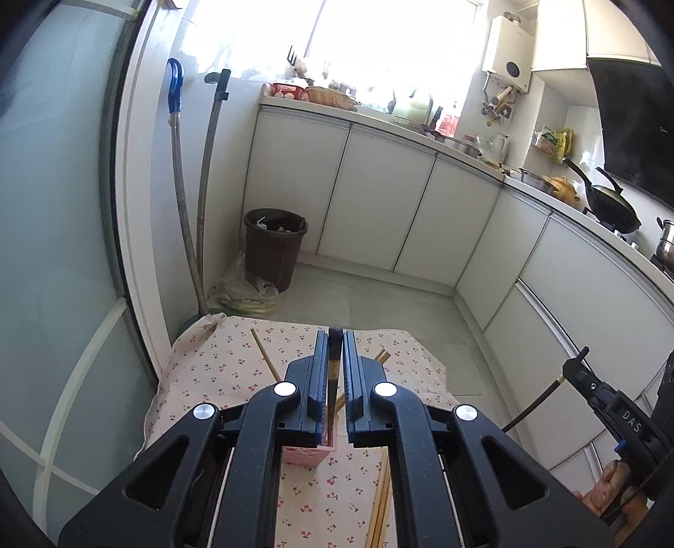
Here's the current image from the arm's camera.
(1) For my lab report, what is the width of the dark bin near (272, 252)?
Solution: 8.4 inches
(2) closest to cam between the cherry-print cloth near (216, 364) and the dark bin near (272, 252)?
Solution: The cherry-print cloth
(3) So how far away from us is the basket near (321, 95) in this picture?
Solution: 38.2 inches
